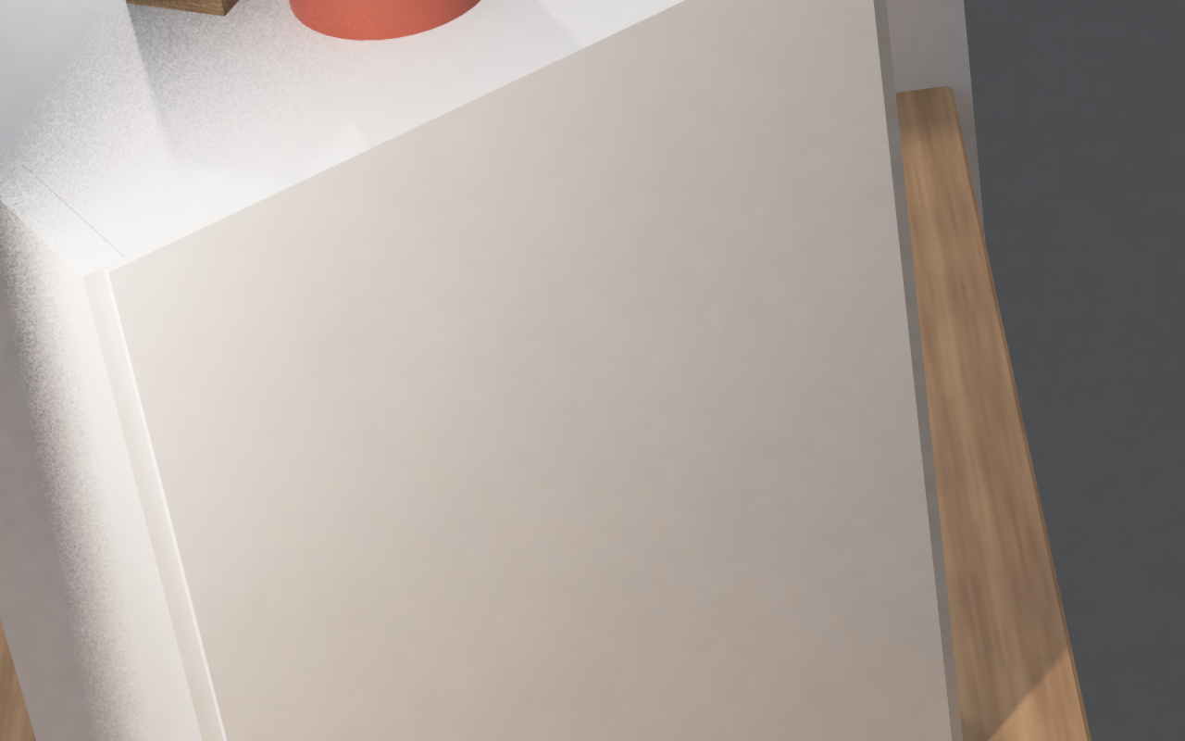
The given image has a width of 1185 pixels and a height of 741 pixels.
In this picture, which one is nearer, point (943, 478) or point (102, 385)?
point (102, 385)

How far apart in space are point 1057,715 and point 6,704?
1.567 feet

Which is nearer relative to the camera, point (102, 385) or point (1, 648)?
point (102, 385)

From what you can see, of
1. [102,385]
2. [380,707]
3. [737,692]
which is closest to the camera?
[102,385]

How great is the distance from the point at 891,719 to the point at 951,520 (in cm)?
19.8

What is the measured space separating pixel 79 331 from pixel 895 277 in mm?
343

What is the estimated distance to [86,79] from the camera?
1414 millimetres

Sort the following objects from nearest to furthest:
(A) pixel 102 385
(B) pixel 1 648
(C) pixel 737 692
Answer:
(A) pixel 102 385
(C) pixel 737 692
(B) pixel 1 648

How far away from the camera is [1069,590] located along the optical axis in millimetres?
2841

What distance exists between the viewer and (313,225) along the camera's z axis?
4.446 ft

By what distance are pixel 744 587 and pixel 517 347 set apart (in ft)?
0.587

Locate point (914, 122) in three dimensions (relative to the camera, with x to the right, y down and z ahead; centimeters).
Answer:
(16.9, -13.0, 208.7)

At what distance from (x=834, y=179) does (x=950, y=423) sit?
41.4 centimetres

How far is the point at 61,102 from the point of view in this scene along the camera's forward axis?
1404 mm

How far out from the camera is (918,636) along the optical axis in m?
1.631

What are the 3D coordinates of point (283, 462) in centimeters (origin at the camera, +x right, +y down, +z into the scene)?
(-10.9, 3.2, 139.6)

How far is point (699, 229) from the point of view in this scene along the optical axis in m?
1.457

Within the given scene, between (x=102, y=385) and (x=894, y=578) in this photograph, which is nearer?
(x=102, y=385)

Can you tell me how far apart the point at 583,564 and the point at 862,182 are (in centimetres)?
17.8

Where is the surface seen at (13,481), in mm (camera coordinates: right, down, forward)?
(-220, 42, 1509)

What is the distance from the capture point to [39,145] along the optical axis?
1383 mm

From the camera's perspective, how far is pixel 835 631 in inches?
63.01

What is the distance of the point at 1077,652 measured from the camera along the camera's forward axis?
2.787m
